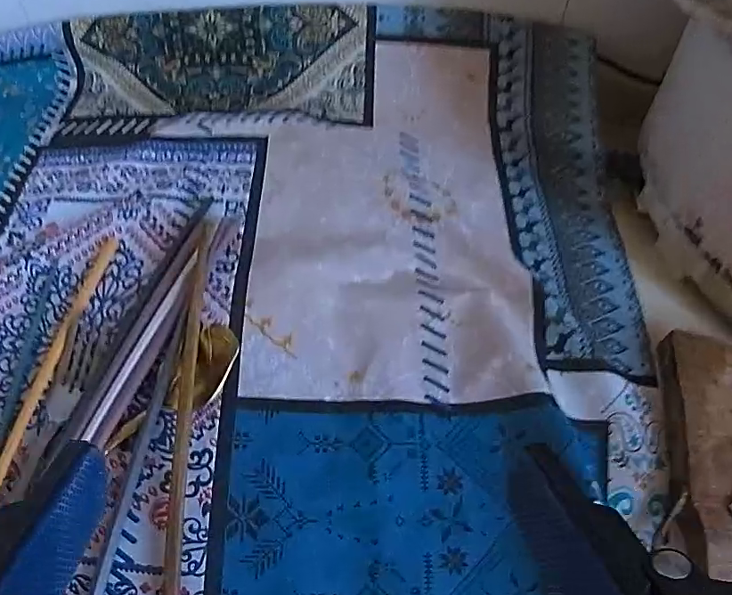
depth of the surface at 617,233 0.361 m.
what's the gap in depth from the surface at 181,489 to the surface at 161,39 0.149 m.
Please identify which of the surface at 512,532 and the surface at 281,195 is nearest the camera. The surface at 512,532.
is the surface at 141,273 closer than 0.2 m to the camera No.
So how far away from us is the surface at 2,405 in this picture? 0.239 m.
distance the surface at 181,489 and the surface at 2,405 0.113 m.
